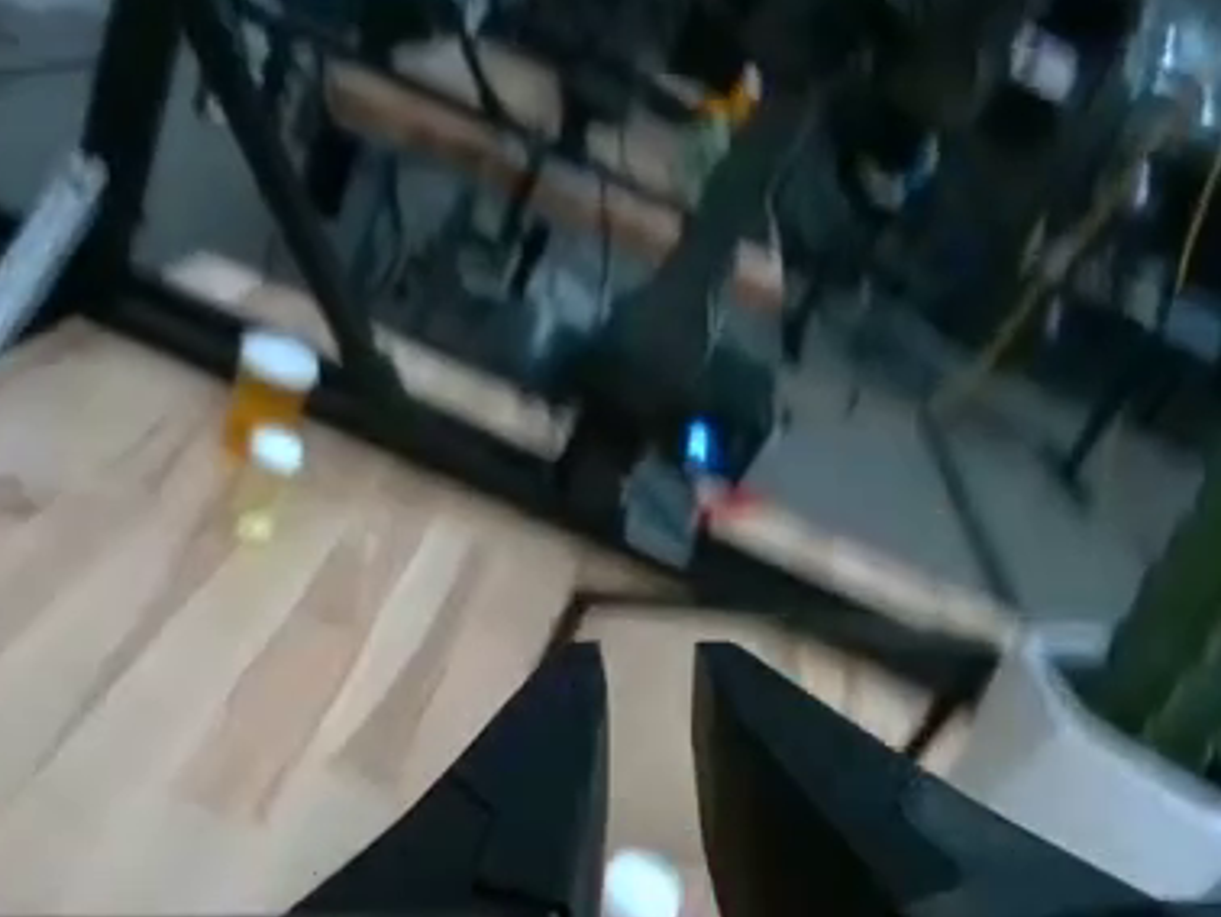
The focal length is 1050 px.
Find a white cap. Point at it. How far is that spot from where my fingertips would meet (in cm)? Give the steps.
Where the fingertips would meet: pixel (667, 697), depth ≈ 10.9 cm
White cap: pixel (276, 360), depth ≈ 62.1 cm
Ahead = object depth - fingertip depth = 62.1 - 10.9 = 51.2 cm
Right of the fingertips ≈ -18.2 cm
Down from the fingertips ≈ -11.3 cm
Total distance = √(ahead² + right² + down²) = √(51.2² + (-18.2)² + (-11.3)²) = 55.5 cm
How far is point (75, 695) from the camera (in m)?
0.44
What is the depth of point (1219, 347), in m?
3.97
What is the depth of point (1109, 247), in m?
4.03
